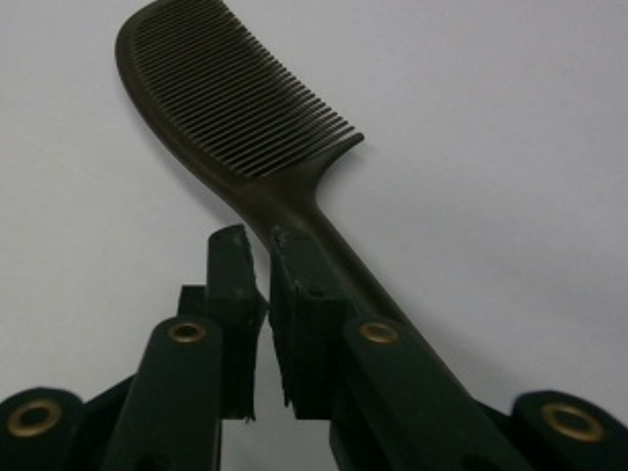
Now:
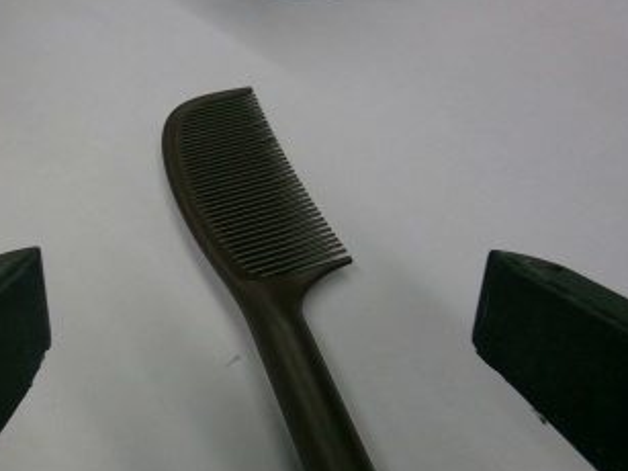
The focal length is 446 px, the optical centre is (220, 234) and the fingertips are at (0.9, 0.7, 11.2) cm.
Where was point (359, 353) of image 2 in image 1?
[393, 236]
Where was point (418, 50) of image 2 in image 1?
out of view
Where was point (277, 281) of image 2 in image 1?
[280, 177]
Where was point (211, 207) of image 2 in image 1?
[186, 117]
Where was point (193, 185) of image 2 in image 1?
[160, 99]
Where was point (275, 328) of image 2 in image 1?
[286, 228]
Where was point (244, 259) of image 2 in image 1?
[236, 163]
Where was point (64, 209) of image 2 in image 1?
[24, 163]
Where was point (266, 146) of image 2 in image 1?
[237, 38]
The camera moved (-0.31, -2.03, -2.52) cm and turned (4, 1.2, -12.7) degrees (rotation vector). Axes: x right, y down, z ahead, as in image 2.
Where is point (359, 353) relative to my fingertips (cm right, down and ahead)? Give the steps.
In image 1: (393, 236)
Lens distortion: small
With the camera's turn undone = (393, 236) rotated by (-4, -1.2, 12.7) degrees = (375, 304)
Parallax in y = 304 − 353 = -49 px
Pixels from centre = 304 − 234 = 70 px
Depth = (focal length × move down − pixels from centre × move ahead) / parallax = (446 × (-2.03) − 70 × (-2.52)) / (-49) = (-905.38 − (-176.4)) / (-49) = -728.98 / (-49) = 14.9 cm
Right of the camera = (x − centre x) × depth / focal length = (359 − 220) × 14.9 / 446 = 4.6 cm
Down from the camera = (y − centre y) × depth / focal length = (353 − 234) × 14.9 / 446 = 4.0 cm
Offset = (right, down, depth) − fingertips = (4.6, 4.0, 14.9) − (0.9, 0.7, 11.2) = (3.7, 3.3, 3.7) cm
Between the fingers? no
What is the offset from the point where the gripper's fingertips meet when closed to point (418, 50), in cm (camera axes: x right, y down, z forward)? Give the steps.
In image 1: out of view, so can't triangulate
Estimated depth ≈ 22.4 cm
Right of the camera = (x − centre x) × depth / focal length = (418 − 220) × 22.4 / 446 = 9.9 cm
Down from the camera = (y − centre y) × depth / focal length = (50 − 234) × 22.4 / 446 = -9.2 cm
Offset = (right, down, depth) − fingertips = (9.9, -9.2, 22.4) − (0.9, 0.7, 11.2) = (9.0, -9.9, 11.2) cm
Between the fingers? no
